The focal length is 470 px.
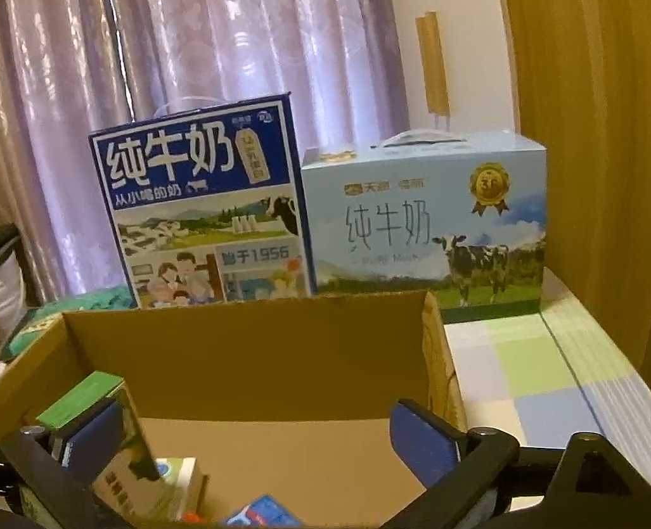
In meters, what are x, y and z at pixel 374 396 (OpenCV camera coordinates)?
(0.045, 0.113, 0.401)

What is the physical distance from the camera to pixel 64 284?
1.52 meters

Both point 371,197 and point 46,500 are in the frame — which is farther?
point 371,197

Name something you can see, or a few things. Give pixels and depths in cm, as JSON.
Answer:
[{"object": "carton", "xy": [105, 422], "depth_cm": 10.2}, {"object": "bench", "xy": [543, 378], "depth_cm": 43.4}]

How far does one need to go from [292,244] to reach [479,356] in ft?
0.78

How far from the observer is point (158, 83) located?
131.3cm

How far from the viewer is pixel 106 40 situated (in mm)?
1232

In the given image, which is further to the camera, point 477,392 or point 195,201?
point 195,201

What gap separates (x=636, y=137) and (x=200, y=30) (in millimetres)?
1215

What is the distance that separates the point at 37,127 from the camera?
1328 millimetres

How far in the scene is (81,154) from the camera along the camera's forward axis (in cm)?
139.2

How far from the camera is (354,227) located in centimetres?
50.8

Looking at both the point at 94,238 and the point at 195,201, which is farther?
the point at 94,238

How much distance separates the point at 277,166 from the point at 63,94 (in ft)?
4.02

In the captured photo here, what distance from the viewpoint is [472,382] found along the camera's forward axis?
0.45 m

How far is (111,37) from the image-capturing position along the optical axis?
123.1 centimetres

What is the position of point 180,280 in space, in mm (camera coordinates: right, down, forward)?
(-168, 19, 537)

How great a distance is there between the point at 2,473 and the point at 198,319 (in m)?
0.32
